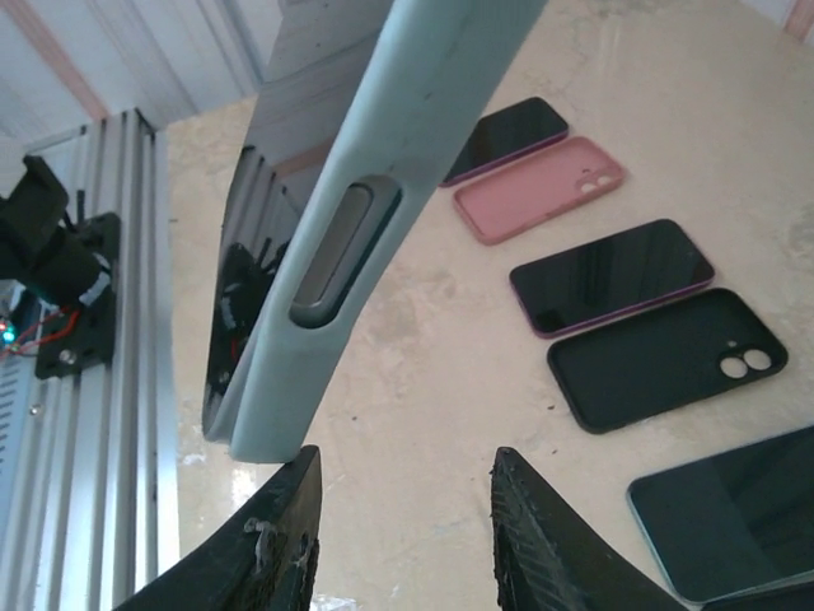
<question>how long is the pink case @ (566, 175) actually, not in the image
(Unit: m)</question>
<answer>0.152 m</answer>
<question>I need to know which is nearer the camera, the dark phone @ (617, 274) or the pink case @ (566, 175).</question>
<answer>the dark phone</answer>
<question>Whats the length of the dark phone @ (617, 274)
(Unit: m)</question>
<answer>0.146 m</answer>
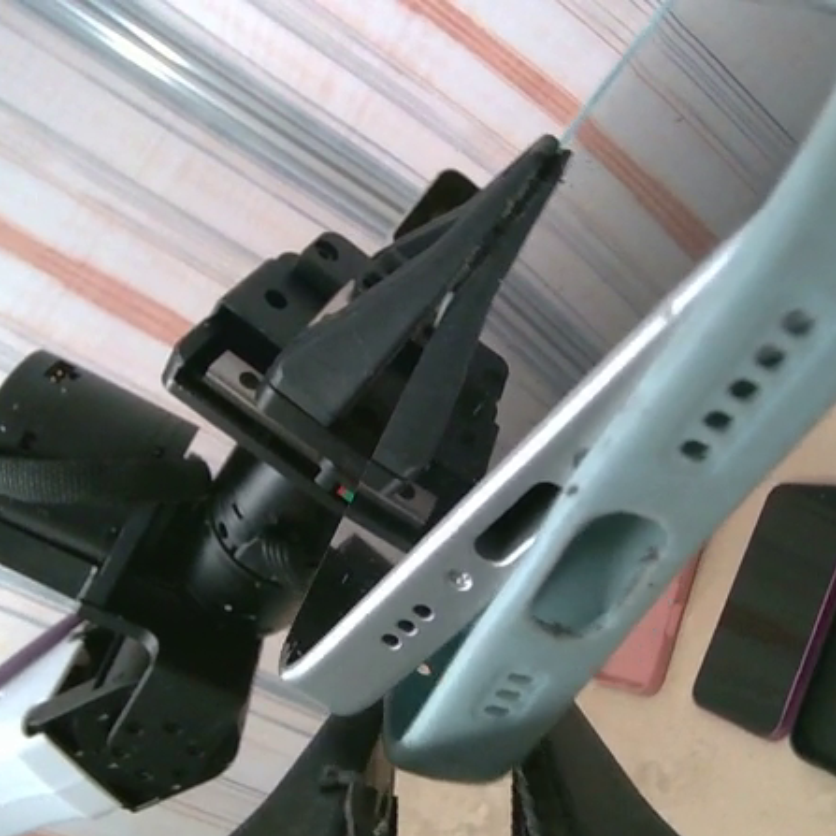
<question>I need to know which is nearer the camera, the dark phone @ (760, 659) or the pink case @ (638, 664).</question>
<answer>the dark phone</answer>
